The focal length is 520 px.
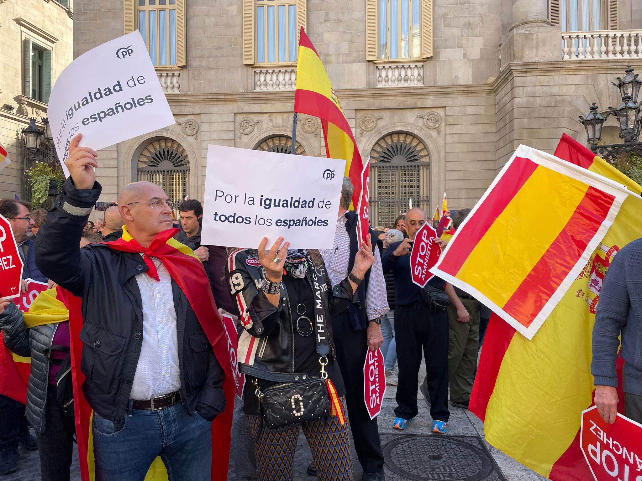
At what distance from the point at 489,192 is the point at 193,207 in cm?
308

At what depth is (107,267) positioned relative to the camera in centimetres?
245

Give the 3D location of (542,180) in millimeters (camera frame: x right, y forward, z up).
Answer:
(1308, 3064, 356)

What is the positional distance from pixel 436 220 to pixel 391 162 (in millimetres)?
8734

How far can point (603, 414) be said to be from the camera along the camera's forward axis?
2.44 metres

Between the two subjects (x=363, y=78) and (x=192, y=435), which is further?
(x=363, y=78)

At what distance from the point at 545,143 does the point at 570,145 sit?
40.4ft

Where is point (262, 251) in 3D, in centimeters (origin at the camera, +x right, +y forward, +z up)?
(-28, 245, -5)

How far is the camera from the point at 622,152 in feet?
36.8

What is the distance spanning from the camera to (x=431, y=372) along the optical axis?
188 inches

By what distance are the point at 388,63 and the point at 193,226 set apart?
12999 mm

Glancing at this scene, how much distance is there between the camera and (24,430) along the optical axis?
178 inches

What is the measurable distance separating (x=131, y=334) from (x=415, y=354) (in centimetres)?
310

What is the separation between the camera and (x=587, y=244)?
2.93 m

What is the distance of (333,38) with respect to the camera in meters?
16.4

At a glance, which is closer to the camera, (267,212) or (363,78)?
(267,212)

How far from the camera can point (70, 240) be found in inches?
84.3

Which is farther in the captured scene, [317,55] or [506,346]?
[317,55]

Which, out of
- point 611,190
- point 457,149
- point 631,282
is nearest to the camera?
point 631,282

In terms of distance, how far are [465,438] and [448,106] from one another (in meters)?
13.3

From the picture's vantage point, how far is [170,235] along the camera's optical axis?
261cm

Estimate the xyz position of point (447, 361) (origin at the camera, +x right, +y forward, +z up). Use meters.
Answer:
(1.24, 5.05, -1.18)

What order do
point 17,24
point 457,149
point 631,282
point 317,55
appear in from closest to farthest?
point 631,282 < point 317,55 < point 457,149 < point 17,24
